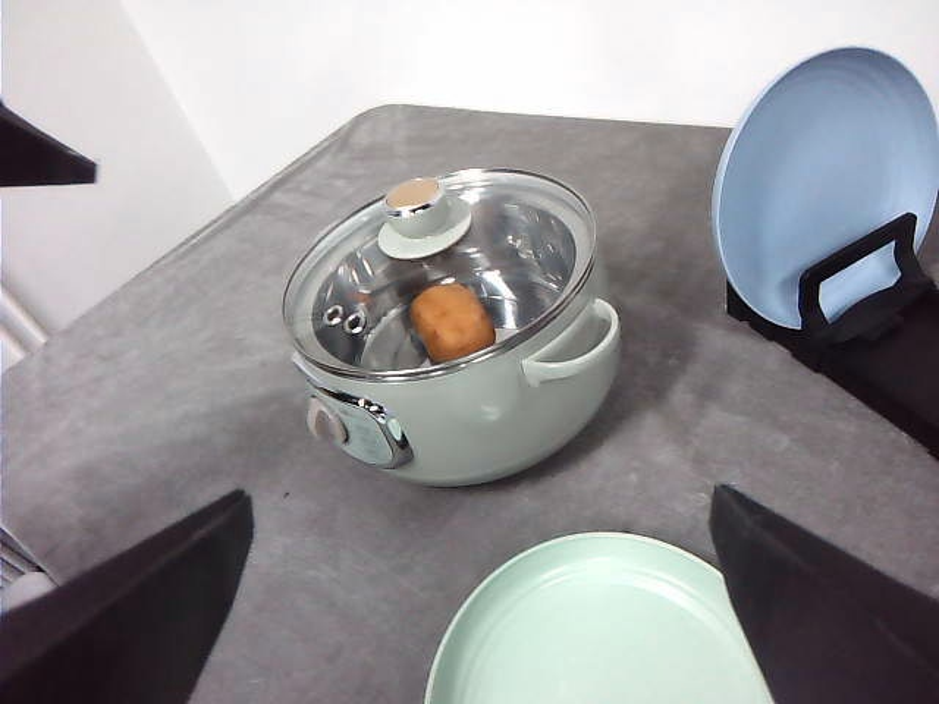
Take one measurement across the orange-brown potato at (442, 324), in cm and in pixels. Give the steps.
True span ≈ 5.6 cm
Edge pixels: (419, 336), (482, 305)
Span in the image = √((482 - 419)² + (336 - 305)²) = 70 px
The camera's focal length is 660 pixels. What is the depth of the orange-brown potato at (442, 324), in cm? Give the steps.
Distance from the camera = focal length · true span / span in the image = 660 · 5.6 / 70 = 52.8 cm
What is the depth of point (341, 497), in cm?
53.1
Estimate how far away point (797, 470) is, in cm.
45.1
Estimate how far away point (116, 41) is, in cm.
132.2
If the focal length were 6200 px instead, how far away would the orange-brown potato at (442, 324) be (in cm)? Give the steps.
Distance from the camera = focal length · true span / span in the image = 6200 · 5.6 / 70 = 496.0 cm
